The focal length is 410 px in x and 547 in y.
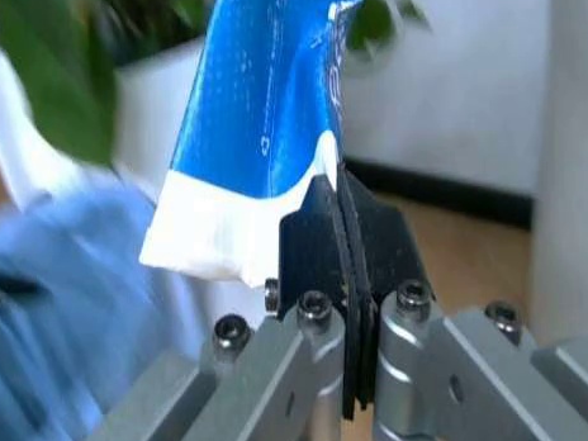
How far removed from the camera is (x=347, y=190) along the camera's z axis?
0.437 ft

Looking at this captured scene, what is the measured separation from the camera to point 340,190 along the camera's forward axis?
13.4 centimetres

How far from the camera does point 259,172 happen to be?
155 millimetres

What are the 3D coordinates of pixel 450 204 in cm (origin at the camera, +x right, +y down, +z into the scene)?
(33.8, -2.6, 87.6)

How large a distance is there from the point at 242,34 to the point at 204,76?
0.74 inches

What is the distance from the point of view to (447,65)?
0.771 metres

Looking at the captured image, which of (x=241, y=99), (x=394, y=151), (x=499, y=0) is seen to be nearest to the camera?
(x=241, y=99)

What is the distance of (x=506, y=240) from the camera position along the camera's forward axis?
79.1 centimetres

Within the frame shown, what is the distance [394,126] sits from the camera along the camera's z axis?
0.896m

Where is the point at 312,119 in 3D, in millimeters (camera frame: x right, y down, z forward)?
(7, -28, 150)

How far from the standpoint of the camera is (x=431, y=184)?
0.892 m

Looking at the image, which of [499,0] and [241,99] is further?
[499,0]

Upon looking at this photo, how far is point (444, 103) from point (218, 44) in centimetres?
74.9

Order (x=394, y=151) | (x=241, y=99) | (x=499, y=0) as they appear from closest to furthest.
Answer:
1. (x=241, y=99)
2. (x=499, y=0)
3. (x=394, y=151)

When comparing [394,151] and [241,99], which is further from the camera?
[394,151]

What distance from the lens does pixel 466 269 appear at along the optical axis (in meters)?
0.769

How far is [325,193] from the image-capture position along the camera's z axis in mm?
132

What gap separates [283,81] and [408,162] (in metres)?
0.801

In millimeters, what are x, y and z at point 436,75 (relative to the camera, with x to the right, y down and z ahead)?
(282, -214, 793)

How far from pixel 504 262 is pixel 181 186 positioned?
0.752 metres

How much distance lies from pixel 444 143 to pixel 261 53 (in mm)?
762

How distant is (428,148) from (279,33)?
2.533ft
